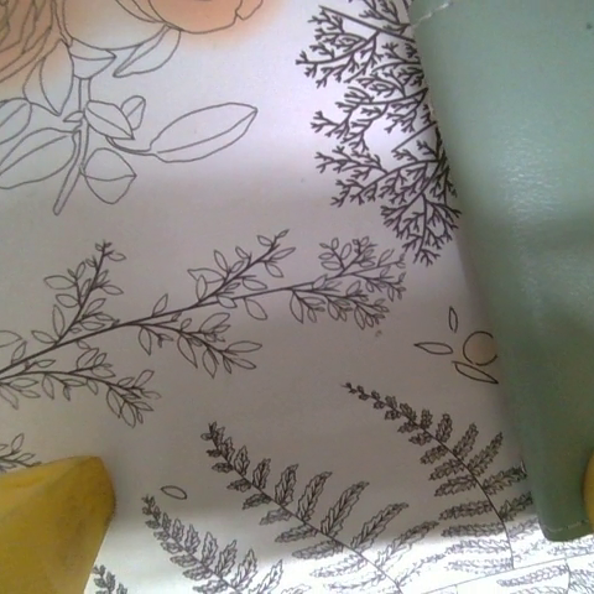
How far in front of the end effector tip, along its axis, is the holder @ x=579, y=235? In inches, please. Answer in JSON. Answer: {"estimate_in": 0.3}
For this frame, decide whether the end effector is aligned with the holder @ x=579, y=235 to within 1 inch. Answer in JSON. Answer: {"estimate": false}
